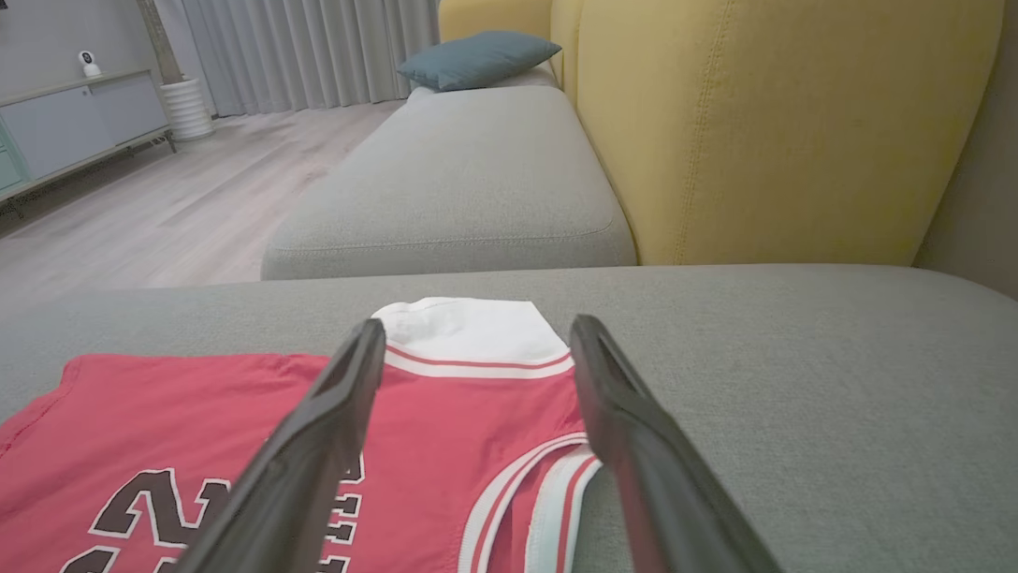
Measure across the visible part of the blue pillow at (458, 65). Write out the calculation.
Physical size ≈ 52.5 cm
Edges: (410, 79), (549, 41)
Size in the image = √((549 − 410)² + (79 − 41)²) = 144 px
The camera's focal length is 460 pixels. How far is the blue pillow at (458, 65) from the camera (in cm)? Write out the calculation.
Depth = focal length × physical size ÷ size in the image = 460 × 52.5 ÷ 144 = 167.7 cm
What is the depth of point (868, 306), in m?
0.370
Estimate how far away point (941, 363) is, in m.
0.305
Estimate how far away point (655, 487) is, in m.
0.069
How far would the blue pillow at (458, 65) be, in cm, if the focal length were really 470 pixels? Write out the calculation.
Depth = focal length × physical size ÷ size in the image = 470 × 52.5 ÷ 144 = 171.4 cm
